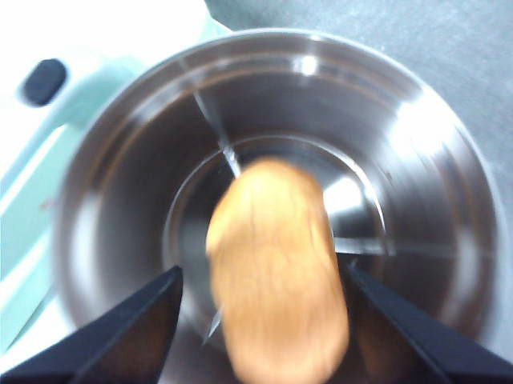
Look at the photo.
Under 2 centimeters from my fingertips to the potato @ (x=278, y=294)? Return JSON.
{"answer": true}

